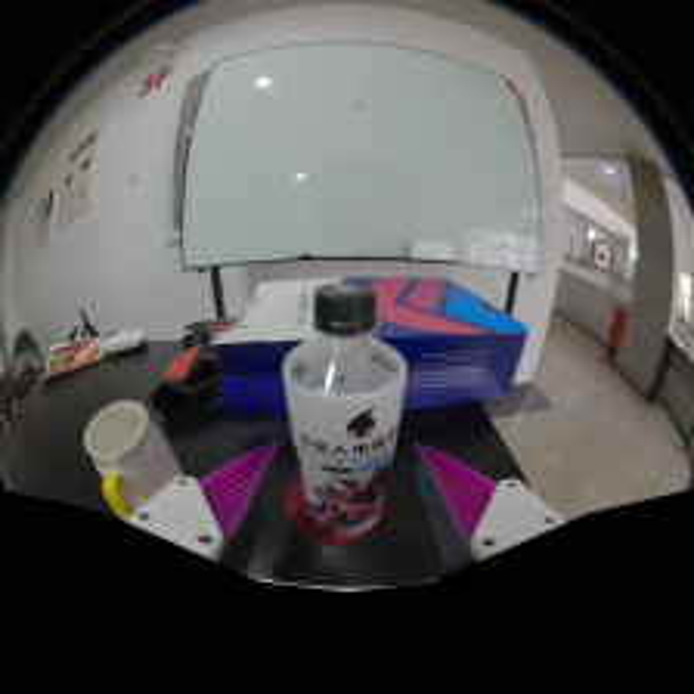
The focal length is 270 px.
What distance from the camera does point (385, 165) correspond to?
648 millimetres

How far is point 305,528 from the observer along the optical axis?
192 millimetres

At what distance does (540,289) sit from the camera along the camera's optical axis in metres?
1.253

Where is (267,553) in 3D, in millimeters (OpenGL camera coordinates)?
(-66, -172, -167)

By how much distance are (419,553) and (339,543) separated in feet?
0.226

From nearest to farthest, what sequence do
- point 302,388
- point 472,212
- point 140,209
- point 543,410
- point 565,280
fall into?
1. point 302,388
2. point 472,212
3. point 140,209
4. point 543,410
5. point 565,280

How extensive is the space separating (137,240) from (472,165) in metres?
1.563

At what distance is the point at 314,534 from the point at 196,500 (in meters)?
0.149

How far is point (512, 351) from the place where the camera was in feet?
1.073

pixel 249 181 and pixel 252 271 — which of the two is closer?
pixel 249 181

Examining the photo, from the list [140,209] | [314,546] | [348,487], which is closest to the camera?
[348,487]

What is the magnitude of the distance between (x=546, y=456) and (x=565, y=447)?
0.644ft

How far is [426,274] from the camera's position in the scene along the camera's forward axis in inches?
46.53

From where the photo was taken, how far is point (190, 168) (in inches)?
23.68

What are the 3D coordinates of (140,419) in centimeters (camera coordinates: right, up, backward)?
(-20.4, -7.3, -20.1)

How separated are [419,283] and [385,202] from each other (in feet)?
1.040

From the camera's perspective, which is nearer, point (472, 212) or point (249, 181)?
point (249, 181)

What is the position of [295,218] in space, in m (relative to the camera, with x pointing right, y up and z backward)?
(-0.146, 0.360, -0.696)

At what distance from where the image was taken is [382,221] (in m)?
0.709

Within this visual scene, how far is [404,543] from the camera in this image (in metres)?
0.180

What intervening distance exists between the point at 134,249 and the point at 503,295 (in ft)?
6.584

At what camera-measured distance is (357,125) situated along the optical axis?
59.4 centimetres

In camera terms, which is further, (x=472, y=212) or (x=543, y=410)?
(x=543, y=410)
